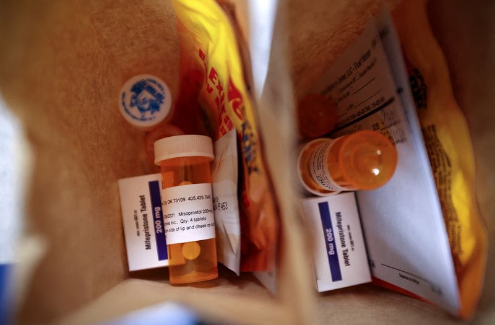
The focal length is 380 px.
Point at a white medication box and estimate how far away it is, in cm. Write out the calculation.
Pixel: (337, 241)
Opposite edges: (328, 197), (344, 286)
Size in pixels = √((344 − 328)² + (286 − 197)²) = 90 px
Physical size ≈ 5.2 cm
Distance from the camera = focal length × physical size ÷ size in pixels = 380 × 5.2 ÷ 90 = 22.0 cm
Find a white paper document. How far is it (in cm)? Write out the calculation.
Pixel: (413, 179)
Opposite edges: (361, 36), (452, 313)
Size in pixels = √((452 − 361)² + (313 − 36)²) = 292 px
Physical size ≈ 14.1 cm
Distance from the camera = focal length × physical size ÷ size in pixels = 380 × 14.1 ÷ 292 = 18.3 cm
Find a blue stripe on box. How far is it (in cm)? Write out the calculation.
Pixel: (158, 219)
Opposite edges: (153, 181), (163, 260)
Size in pixels = √((163 − 153)² + (260 − 181)²) = 80 px
Physical size ≈ 4.7 cm
Distance from the camera = focal length × physical size ÷ size in pixels = 380 × 4.7 ÷ 80 = 22.3 cm
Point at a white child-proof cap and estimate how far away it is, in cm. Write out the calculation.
Pixel: (183, 147)
Opposite edges: (154, 150), (212, 144)
Size in pixels = √((212 − 154)² + (150 − 144)²) = 58 px
Physical size ≈ 3.1 cm
Distance from the camera = focal length × physical size ÷ size in pixels = 380 × 3.1 ÷ 58 = 20.3 cm
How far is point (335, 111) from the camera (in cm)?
23.5
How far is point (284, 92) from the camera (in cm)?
14.7
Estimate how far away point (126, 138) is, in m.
0.24
